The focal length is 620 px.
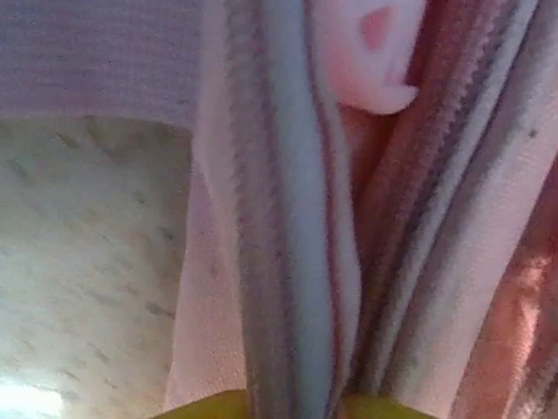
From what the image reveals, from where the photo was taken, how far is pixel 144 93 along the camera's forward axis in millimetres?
104

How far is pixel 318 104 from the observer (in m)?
0.082

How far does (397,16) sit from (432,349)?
0.054 m

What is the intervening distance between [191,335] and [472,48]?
76 mm

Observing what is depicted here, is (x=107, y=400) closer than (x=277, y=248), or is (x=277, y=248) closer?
(x=277, y=248)

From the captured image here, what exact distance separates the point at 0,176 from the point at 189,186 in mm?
35

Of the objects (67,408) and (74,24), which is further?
(67,408)

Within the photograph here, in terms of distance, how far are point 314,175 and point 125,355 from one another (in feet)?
0.237

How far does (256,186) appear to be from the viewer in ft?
0.262

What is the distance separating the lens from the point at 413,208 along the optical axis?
3.79 inches

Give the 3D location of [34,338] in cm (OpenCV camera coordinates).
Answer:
(-4.6, 2.4, 11.8)

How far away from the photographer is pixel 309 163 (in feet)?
0.263

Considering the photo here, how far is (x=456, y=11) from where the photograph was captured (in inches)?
3.62

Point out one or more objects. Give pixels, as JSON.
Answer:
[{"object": "zip band", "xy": [283, 215]}]

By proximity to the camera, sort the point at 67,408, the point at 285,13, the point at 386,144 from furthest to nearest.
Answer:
the point at 67,408 > the point at 386,144 > the point at 285,13

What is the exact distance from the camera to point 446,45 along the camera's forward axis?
0.305 ft

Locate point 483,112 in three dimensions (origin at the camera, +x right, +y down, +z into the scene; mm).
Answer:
(31, -15, 92)

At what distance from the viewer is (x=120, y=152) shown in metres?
0.114
